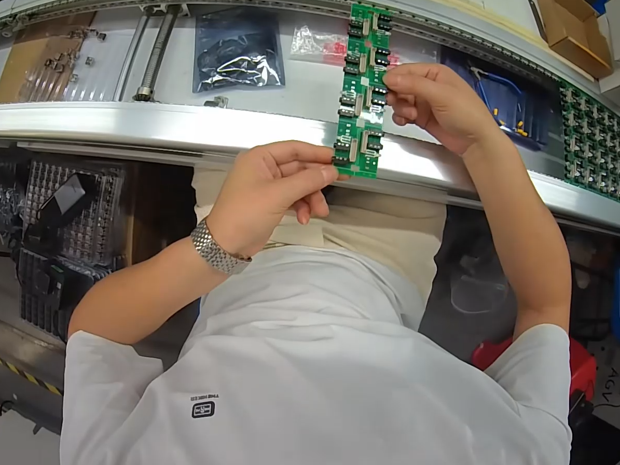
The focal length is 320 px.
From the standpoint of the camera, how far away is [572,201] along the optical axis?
367 millimetres

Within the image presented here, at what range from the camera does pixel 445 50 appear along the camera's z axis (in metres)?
0.42

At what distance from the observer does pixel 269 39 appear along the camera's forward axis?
414 millimetres

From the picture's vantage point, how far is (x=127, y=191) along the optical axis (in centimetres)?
60.2

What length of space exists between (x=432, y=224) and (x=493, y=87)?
0.888 ft

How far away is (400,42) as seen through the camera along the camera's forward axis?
0.43 meters

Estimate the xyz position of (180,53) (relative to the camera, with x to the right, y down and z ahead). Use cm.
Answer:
(-20.1, -27.3, 40.6)

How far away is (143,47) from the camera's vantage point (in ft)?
1.29

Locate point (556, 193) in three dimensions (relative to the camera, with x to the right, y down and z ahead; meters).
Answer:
(0.358, -0.050, 0.360)

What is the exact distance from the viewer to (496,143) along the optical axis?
10.73 inches

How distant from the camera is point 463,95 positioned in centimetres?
25.9

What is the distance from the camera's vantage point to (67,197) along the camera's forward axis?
18.62 inches

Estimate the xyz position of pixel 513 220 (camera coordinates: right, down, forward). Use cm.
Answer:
(22.0, -1.0, 29.5)
